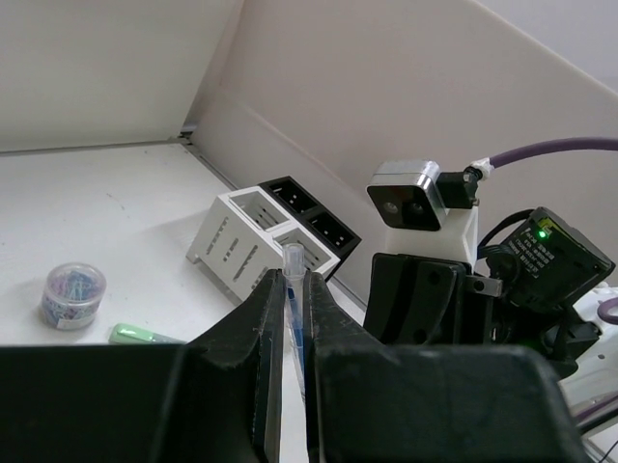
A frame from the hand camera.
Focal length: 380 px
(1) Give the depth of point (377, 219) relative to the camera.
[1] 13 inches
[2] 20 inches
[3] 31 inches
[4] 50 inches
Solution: [3] 31 inches
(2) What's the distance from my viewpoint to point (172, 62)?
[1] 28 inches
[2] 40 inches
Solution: [1] 28 inches
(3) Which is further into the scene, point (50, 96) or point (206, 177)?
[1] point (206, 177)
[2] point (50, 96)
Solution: [1] point (206, 177)
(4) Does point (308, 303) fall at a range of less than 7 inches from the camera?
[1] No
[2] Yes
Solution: [2] Yes
